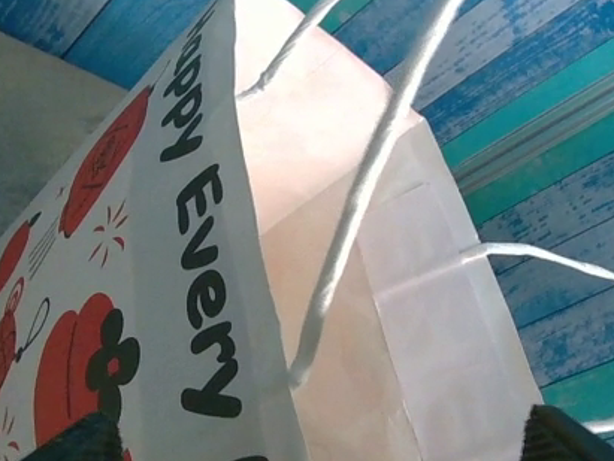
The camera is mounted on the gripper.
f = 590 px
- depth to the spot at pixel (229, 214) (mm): 136
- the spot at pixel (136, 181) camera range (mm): 173
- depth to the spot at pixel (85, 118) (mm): 490
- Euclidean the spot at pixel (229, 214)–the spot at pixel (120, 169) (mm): 66
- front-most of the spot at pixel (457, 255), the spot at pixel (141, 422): spot at pixel (141, 422)
